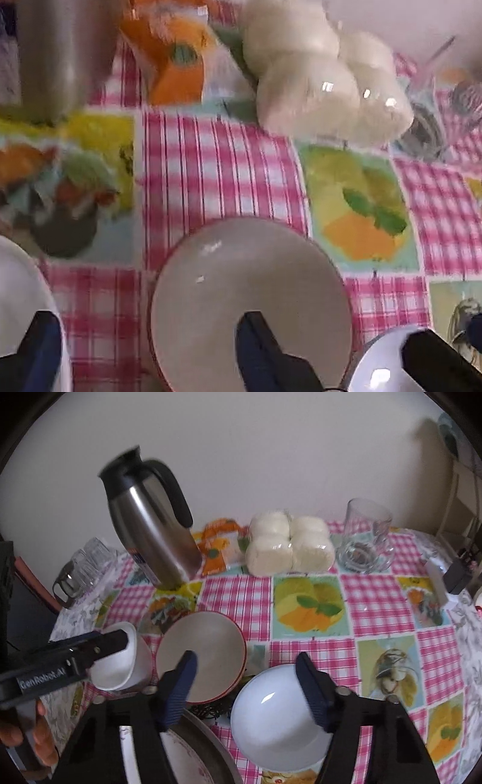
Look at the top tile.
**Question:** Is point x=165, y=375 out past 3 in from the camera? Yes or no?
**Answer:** Yes.

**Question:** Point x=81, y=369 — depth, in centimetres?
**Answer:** 20.3 cm.

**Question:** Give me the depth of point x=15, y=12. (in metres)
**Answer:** 0.179 m.

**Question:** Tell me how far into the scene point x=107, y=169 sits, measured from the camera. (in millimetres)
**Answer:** 267 mm.

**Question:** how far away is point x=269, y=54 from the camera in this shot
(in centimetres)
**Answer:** 31.3 cm.

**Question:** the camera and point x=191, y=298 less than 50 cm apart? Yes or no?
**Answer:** Yes.

